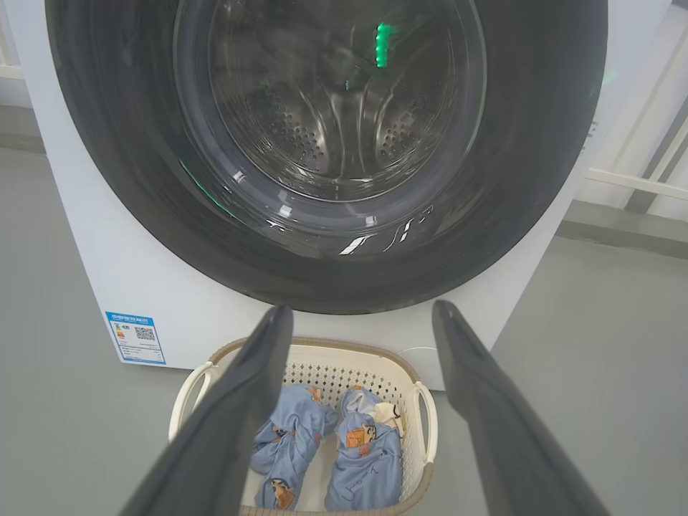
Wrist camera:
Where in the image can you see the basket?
(416,388)
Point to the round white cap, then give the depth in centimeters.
This image doesn't seem to have a round white cap in it.
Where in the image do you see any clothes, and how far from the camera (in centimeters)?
(358,459), 43.5 cm
